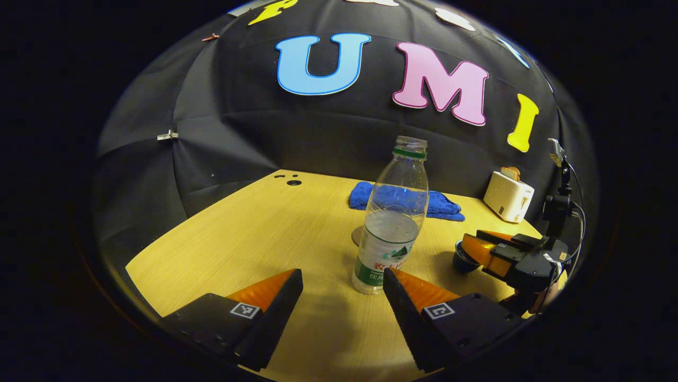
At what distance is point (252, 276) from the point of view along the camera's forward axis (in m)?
0.203

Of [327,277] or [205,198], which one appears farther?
[205,198]

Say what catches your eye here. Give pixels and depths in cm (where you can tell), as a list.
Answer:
- desk (249, 239): 28.0 cm
- clip (167, 136)
- teacup (465, 258): 19.5 cm

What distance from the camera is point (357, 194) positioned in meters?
0.429

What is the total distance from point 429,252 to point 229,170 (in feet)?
2.375

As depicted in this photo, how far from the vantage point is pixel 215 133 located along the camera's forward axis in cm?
49.8

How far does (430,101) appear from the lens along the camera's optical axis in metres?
0.393

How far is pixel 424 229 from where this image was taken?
0.353 meters

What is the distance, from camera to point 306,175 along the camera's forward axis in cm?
61.8

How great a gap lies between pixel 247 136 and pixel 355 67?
1.520 ft

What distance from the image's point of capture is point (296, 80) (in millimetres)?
408

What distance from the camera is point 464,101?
357 mm

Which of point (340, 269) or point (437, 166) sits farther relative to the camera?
point (437, 166)

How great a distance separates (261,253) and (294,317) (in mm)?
138

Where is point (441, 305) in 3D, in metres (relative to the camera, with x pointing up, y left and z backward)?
(-0.079, -0.063, -0.067)

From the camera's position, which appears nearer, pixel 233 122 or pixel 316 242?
pixel 316 242

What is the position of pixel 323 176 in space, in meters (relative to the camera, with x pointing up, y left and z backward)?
(0.065, 0.056, -0.600)

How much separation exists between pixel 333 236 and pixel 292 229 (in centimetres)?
8.4
